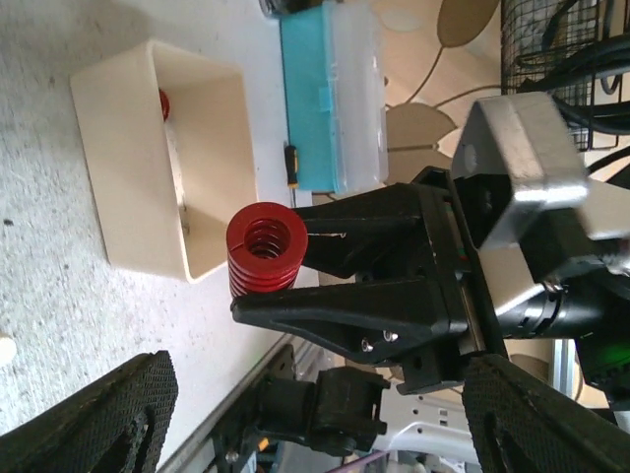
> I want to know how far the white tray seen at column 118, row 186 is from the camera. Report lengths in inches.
About 9.6 in.
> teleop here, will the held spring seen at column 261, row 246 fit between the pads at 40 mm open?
Yes
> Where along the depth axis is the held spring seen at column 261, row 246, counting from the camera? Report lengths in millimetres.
Roughly 141 mm.
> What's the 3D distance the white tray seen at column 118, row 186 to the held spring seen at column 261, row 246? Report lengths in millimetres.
It comes to 153 mm.
